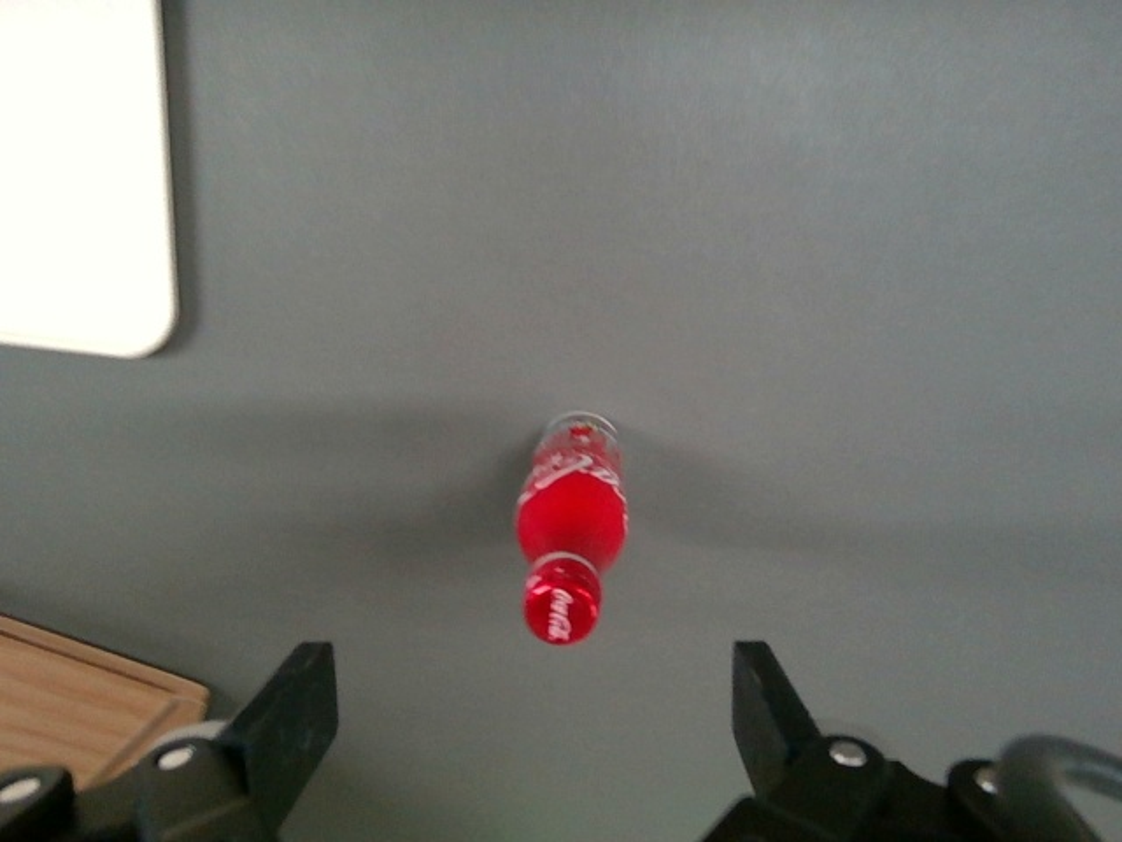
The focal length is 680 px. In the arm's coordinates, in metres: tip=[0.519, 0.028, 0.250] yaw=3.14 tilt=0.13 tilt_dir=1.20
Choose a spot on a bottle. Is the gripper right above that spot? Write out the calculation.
Bottle: at (570, 513)
Spot straight below the gripper: (574, 404)
Error right in the picture: about 0.003 m
Error up in the picture: about -0.015 m
Picture right, in the arm's axes = (cos(yaw), sin(yaw)) = (cos(3.14), sin(3.14)) = (-1.000, 0.002)
Picture up, in the arm's axes = (-sin(yaw), cos(yaw)) = (-0.002, -1.000)
Move = error right * picture right + error up * picture up = 0.003 * (-1.000, 0.002) + (-0.015) * (-0.002, -1.000) = (-0.003, 0.015) m
Goal = tip + move = (0.519, 0.028) + (-0.003, 0.015) = (0.516, 0.043) m
Distance to move = sqrt((-0.003)^2 + 0.015^2) = 0.015 m
Lined up (within 0.02 m)? 0.015 < 0.02, so yes
